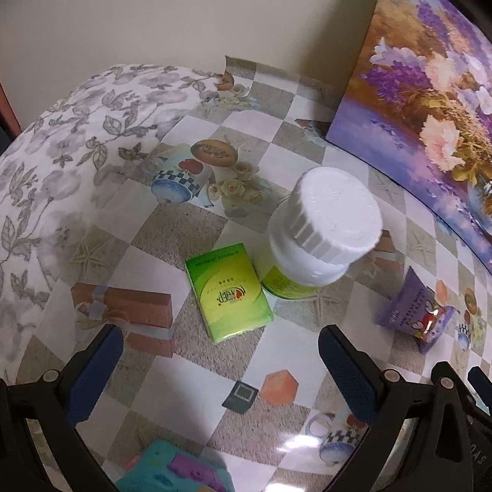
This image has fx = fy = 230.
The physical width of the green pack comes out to 4.6 cm.
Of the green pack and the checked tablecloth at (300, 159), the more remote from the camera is the checked tablecloth.
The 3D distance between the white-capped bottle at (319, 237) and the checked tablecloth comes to 18.8 cm.
